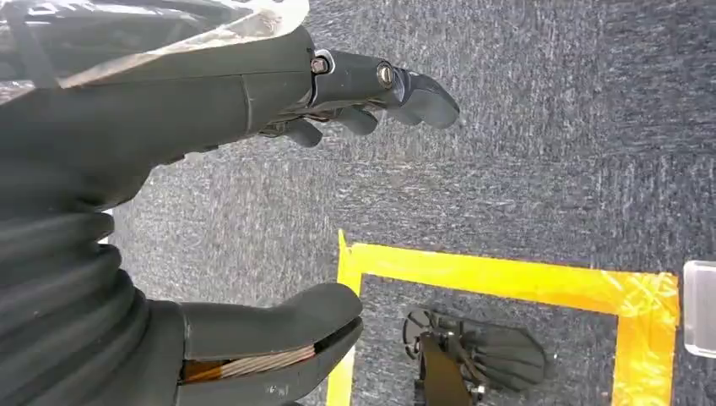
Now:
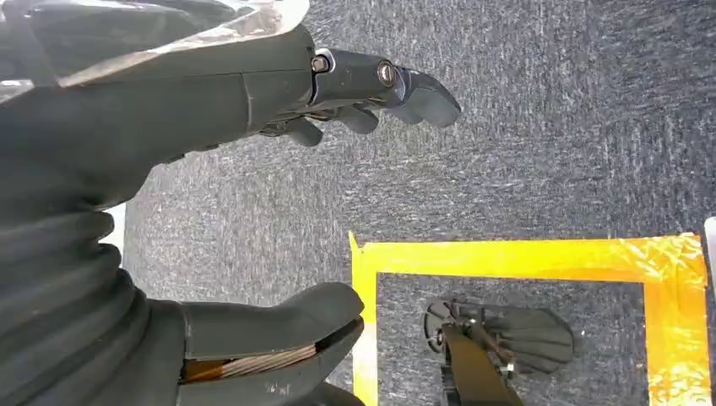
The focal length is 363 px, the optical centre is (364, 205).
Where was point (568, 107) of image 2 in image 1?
[568, 135]
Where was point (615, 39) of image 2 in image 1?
[622, 73]
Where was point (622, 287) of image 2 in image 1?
[598, 317]
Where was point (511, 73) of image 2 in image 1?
[516, 92]
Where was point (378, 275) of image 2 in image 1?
[364, 276]
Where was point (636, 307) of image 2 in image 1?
[608, 338]
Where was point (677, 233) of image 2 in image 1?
[657, 272]
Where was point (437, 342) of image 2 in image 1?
[414, 349]
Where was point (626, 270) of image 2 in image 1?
[603, 301]
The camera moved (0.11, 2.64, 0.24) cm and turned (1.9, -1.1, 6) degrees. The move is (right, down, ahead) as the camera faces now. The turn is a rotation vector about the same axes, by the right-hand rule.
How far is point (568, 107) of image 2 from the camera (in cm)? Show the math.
Match in image 1: (568, 135)
Lens distortion: small
Corrected for the turn = (568, 135) rotated by (-1.9, 1.1, -6) degrees = (568, 125)
Shift in y = 125 - 107 = 18 px
Pixels from centre = 125 - 205 = -80 px
Depth = (focal length * move down - pixels from centre * move ahead) / shift = (363 * 2.64 - (-80) * 0.24) / 18 = (958.32 - (-19.2)) / 18 = 977.52 / 18 = 54.3 cm
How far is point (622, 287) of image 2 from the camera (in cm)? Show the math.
Match in image 1: (598, 317)
Lens distortion: small
Corrected for the turn = (598, 317) rotated by (-1.9, 1.1, -6) degrees = (622, 306)
Shift in y = 306 - 287 = 19 px
Pixels from centre = 306 - 205 = 101 px
Depth = (focal length * move down - pixels from centre * move ahead) / shift = (363 * 2.64 - 101 * 0.24) / 19 = (958.32 - 24.24) / 19 = 934.08 / 19 = 49.2 cm
